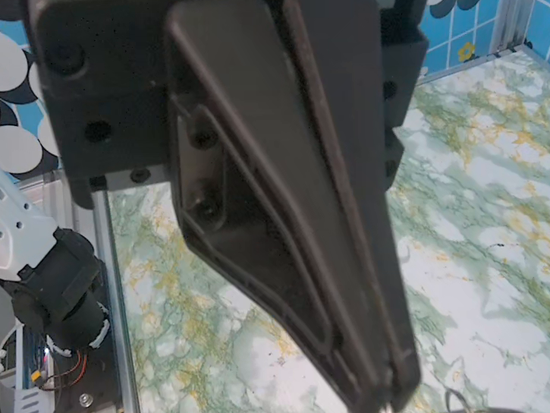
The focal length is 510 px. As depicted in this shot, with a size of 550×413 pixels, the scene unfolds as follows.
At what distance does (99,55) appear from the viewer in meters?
0.110

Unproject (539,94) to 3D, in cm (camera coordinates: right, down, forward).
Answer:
(39.7, -15.3, 79.2)

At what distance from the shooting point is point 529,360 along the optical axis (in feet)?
1.666

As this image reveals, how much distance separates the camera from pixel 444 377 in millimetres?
507

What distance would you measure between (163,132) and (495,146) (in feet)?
2.240

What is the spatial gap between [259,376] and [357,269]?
18.43 inches

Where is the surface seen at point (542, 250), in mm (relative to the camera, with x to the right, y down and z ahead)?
(313, 51, 597)

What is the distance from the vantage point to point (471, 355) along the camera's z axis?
1.704 feet

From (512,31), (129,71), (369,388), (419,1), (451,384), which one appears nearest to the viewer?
(369,388)

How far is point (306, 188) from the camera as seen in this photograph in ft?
0.325

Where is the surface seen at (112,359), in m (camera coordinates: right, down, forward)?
(-0.184, 0.166, 0.567)

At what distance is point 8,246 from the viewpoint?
45.5 cm

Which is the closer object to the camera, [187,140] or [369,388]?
[369,388]

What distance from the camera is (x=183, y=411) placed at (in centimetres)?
51.8

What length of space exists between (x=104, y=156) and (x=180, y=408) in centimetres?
44.4

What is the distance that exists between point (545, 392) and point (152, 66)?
1.669 feet

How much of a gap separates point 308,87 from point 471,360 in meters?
0.484

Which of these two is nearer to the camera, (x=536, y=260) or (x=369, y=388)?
(x=369, y=388)

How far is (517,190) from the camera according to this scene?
666mm

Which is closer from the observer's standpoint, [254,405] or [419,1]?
[419,1]

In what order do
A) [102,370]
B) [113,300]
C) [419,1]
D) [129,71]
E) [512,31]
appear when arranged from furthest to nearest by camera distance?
[512,31] > [113,300] > [102,370] > [419,1] > [129,71]

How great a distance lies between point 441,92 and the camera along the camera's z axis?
82.7cm

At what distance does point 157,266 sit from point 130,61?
0.568 meters
